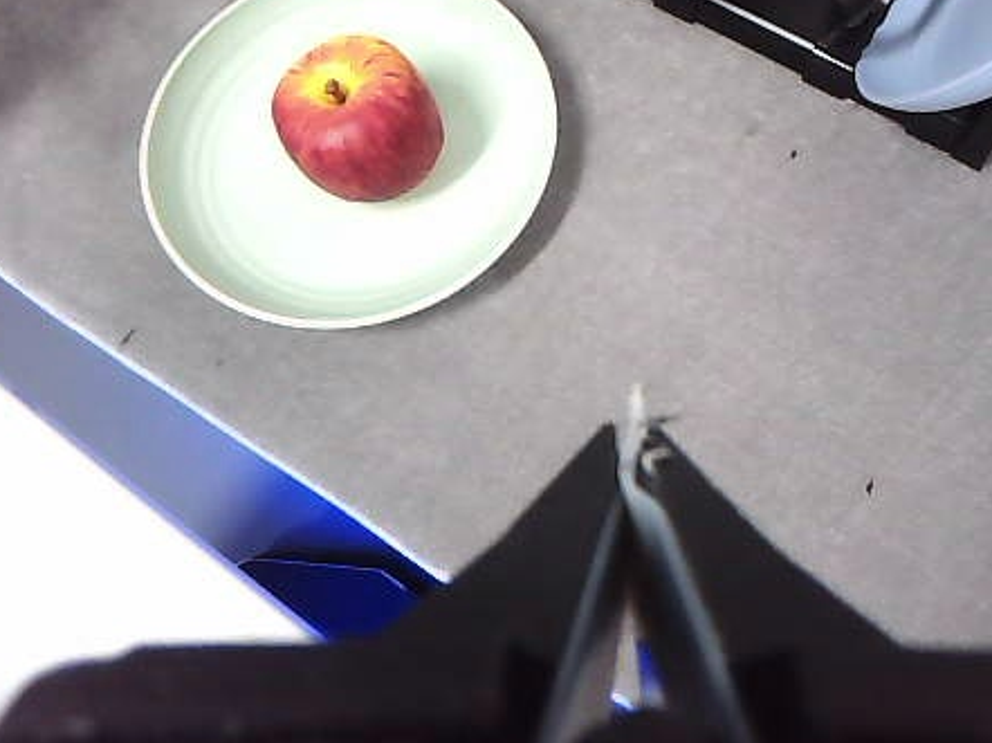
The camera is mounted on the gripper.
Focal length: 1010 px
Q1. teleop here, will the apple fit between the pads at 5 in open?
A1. Yes.

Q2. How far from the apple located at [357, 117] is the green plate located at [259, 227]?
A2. Around 3.6 in, point to point.

